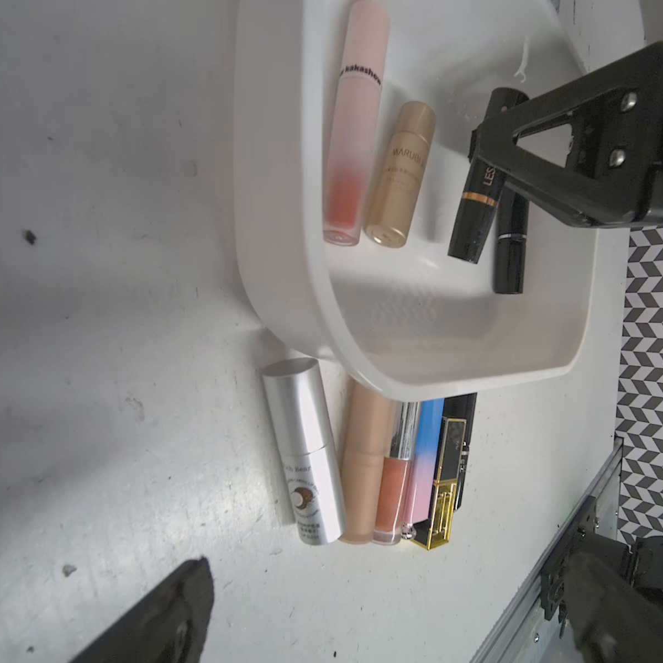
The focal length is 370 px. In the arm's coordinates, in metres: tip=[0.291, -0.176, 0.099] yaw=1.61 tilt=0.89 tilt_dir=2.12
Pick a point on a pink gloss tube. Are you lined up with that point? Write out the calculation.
Pink gloss tube: at (353, 132)
Going straight down, the gripper lands at: (223, 477)
Error right in the picture ≈ 0.057 m
Error up in the picture ≈ 0.140 m
Picture right, in the arm's axes = (cos(yaw), sin(yaw)) = (cos(1.61), sin(1.61)) = (-0.039, 0.999)
Picture up, in the arm's axes = (-sin(yaw), cos(yaw)) = (-0.999, -0.039)
Move = error right * picture right + error up * picture up = 0.057 * (-0.039, 0.999) + 0.140 * (-0.999, -0.039) = (-0.142, 0.051) m
Goal = tip + move = (0.291, -0.176) + (-0.142, 0.051) = (0.149, -0.125) m
Length of the move = sqrt((-0.142)^2 + 0.051^2) = 0.151 m
Lined up (within 0.02 m)? 0.151 >= 0.02, so no
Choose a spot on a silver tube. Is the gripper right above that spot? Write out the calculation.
Silver tube: at (308, 453)
Going straight down, the gripper lands at: (223, 477)
Error right in the picture ≈ 0.026 m
Error up in the picture ≈ 0.008 m
Picture right, in the arm's axes = (cos(yaw), sin(yaw)) = (cos(1.61), sin(1.61)) = (-0.039, 0.999)
Picture up, in the arm's axes = (-sin(yaw), cos(yaw)) = (-0.999, -0.039)
Move = error right * picture right + error up * picture up = 0.026 * (-0.039, 0.999) + 0.008 * (-0.999, -0.039) = (-0.009, 0.026) m
Goal = tip + move = (0.291, -0.176) + (-0.009, 0.026) = (0.282, -0.150) m
Length of the move = sqrt((-0.009)^2 + 0.026^2) = 0.028 m
Lined up (within 0.02 m)? 0.028 >= 0.02, so no
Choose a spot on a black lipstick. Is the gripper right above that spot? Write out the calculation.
Black lipstick: at (474, 219)
Going straight down, the gripper lands at: (223, 477)
Error right in the picture ≈ 0.119 m
Error up in the picture ≈ 0.110 m
Picture right, in the arm's axes = (cos(yaw), sin(yaw)) = (cos(1.61), sin(1.61)) = (-0.039, 0.999)
Picture up, in the arm's axes = (-sin(yaw), cos(yaw)) = (-0.999, -0.039)
Move = error right * picture right + error up * picture up = 0.119 * (-0.039, 0.999) + 0.110 * (-0.999, -0.039) = (-0.115, 0.115) m
Goal = tip + move = (0.291, -0.176) + (-0.115, 0.115) = (0.176, -0.061) m
Length of the move = sqrt((-0.115)^2 + 0.115^2) = 0.163 m
Lined up (within 0.02 m)? 0.163 >= 0.02, so no
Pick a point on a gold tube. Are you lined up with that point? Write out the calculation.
Gold tube: at (399, 173)
Going straight down, the gripper lands at: (223, 477)
Error right in the picture ≈ 0.085 m
Error up in the picture ≈ 0.130 m
Picture right, in the arm's axes = (cos(yaw), sin(yaw)) = (cos(1.61), sin(1.61)) = (-0.039, 0.999)
Picture up, in the arm's axes = (-sin(yaw), cos(yaw)) = (-0.999, -0.039)
Move = error right * picture right + error up * picture up = 0.085 * (-0.039, 0.999) + 0.130 * (-0.999, -0.039) = (-0.133, 0.080) m
Goal = tip + move = (0.291, -0.176) + (-0.133, 0.080) = (0.158, -0.096) m
Length of the move = sqrt((-0.133)^2 + 0.080^2) = 0.155 m
Lined up (within 0.02 m)? 0.155 >= 0.02, so no
